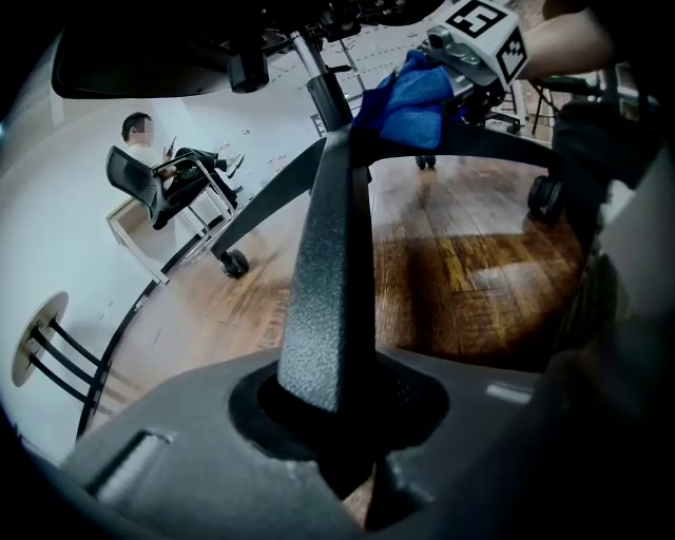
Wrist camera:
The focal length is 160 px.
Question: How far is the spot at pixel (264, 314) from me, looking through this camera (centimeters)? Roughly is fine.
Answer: About 23 cm.

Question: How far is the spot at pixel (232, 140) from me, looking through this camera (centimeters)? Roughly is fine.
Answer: About 210 cm.

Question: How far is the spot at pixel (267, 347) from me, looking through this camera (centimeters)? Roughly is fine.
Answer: About 18 cm.

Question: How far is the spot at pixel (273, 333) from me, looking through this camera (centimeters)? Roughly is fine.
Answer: About 20 cm.

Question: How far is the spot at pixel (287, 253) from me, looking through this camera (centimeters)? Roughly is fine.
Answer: About 34 cm.

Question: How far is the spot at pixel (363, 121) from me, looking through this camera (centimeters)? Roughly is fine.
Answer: About 13 cm.

